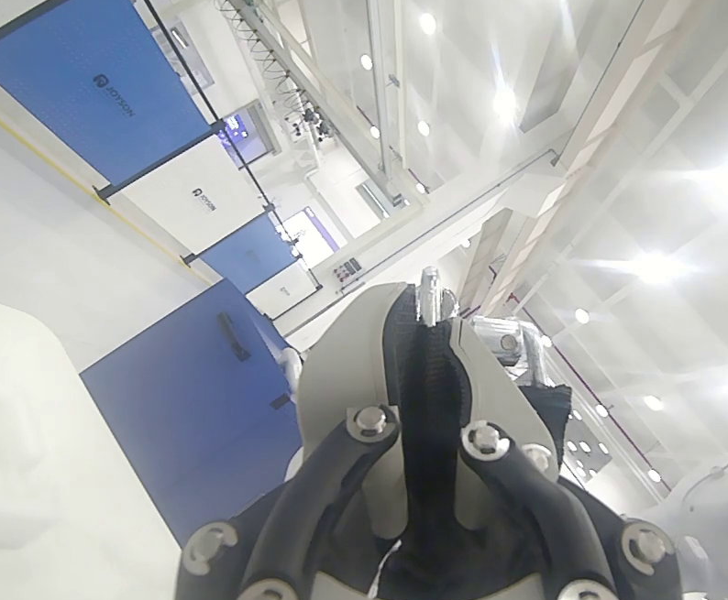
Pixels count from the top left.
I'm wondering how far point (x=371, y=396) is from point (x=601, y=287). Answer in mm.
6593 mm

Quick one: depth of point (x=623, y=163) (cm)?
443.2 cm

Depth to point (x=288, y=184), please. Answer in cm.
683.0 cm

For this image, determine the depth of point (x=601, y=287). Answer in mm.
5793 mm

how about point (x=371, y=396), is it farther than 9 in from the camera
nope

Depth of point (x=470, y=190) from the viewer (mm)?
4751 mm

